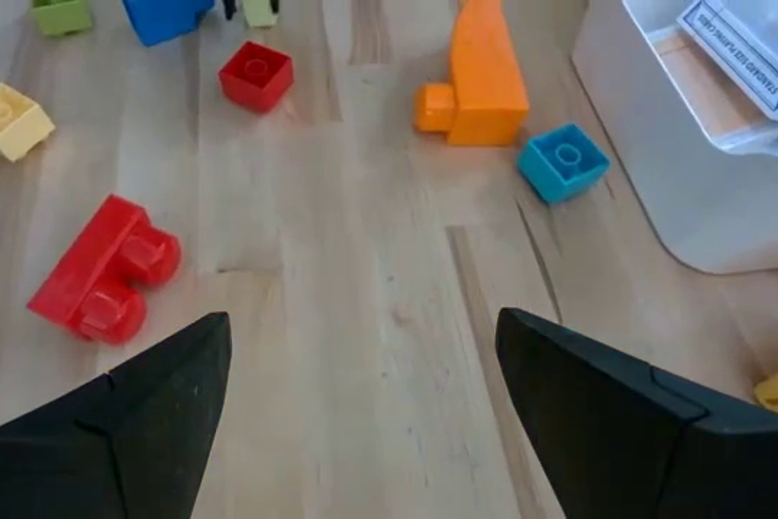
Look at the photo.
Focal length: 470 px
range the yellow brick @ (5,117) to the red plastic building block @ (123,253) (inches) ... 4.8
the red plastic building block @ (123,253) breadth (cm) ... 4.0
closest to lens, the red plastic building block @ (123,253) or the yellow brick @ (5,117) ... red plastic building block
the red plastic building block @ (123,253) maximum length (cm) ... 5.7
